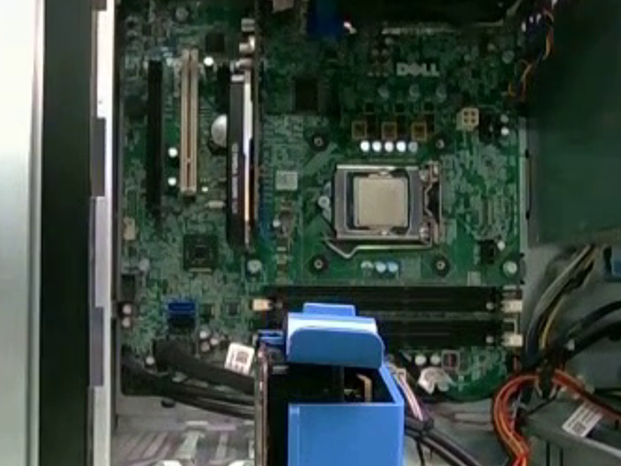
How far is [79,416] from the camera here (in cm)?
27.7

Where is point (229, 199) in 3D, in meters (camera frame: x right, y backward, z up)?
(-0.042, -0.380, 0.017)

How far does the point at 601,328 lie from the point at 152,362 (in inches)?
10.98

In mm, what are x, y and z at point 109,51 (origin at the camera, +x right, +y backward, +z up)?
(-81, -301, 73)

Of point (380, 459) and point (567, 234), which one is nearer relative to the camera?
point (380, 459)

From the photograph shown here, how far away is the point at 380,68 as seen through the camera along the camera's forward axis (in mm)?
467

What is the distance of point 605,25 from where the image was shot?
1.245 ft

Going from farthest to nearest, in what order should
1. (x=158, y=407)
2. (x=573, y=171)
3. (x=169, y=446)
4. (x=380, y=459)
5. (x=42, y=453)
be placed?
(x=158, y=407)
(x=573, y=171)
(x=169, y=446)
(x=42, y=453)
(x=380, y=459)

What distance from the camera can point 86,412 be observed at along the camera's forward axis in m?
0.280

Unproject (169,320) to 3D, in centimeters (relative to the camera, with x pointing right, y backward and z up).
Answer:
(-8.3, -43.1, -5.2)

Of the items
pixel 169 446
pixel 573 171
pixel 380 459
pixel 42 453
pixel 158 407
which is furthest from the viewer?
pixel 158 407

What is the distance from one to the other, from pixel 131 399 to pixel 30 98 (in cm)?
19.9

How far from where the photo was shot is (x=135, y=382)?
1.403ft

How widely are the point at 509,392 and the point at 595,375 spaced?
7.9 cm

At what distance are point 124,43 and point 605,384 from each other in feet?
1.195

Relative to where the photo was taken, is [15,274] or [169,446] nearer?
[169,446]

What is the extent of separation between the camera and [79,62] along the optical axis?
11.59 inches

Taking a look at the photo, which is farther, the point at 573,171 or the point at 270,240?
the point at 270,240

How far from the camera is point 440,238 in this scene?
0.456 m

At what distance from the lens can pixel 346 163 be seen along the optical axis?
0.456 m

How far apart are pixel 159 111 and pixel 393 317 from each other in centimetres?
18.7

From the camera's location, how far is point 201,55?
45.7 centimetres

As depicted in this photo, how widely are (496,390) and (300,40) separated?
0.788 feet
